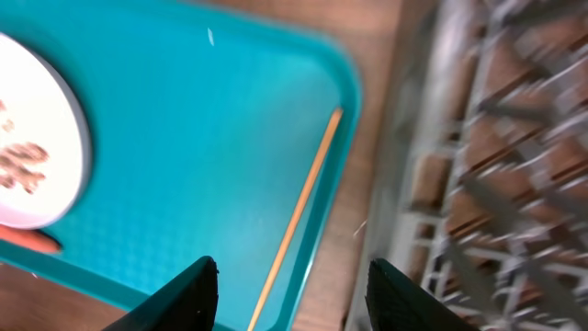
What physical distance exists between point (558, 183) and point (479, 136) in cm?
6.2

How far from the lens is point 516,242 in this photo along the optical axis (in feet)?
0.717

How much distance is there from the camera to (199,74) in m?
0.243

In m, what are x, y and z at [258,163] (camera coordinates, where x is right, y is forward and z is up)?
(-0.027, 0.251, 0.001)

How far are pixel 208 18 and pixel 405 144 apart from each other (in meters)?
0.177

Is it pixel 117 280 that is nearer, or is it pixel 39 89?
pixel 39 89

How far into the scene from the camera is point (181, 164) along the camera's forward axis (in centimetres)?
26.8

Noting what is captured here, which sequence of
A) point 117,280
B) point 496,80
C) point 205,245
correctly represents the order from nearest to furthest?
point 496,80
point 205,245
point 117,280

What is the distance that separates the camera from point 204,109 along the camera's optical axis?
0.250m

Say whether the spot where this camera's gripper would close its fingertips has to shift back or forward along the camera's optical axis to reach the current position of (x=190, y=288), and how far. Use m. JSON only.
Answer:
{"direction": "back", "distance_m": 0.022}

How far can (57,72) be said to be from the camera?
27.1 cm

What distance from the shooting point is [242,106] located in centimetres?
24.2

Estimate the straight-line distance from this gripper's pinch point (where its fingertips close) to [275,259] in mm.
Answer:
185

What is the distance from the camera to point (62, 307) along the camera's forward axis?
0.352 meters

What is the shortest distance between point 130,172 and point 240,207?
113 mm

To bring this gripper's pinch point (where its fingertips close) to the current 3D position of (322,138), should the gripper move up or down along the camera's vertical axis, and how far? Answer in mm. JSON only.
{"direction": "up", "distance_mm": 55}

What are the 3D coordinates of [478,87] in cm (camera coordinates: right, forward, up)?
(12.7, 20.0, 5.2)

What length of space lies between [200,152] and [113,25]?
0.422 feet

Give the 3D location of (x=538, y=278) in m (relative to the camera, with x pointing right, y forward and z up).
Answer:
(0.186, 0.221, -0.085)

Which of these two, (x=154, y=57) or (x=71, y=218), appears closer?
(x=154, y=57)

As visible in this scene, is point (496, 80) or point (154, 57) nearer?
point (496, 80)

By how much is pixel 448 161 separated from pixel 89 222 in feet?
1.129

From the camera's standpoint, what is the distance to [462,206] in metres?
0.224

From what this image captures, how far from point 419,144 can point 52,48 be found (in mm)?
323

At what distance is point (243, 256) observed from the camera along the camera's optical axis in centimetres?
27.8

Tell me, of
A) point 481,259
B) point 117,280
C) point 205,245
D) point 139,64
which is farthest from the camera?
point 117,280

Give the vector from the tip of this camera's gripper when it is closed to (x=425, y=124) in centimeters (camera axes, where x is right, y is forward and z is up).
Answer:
(9.1, 10.6, 6.2)
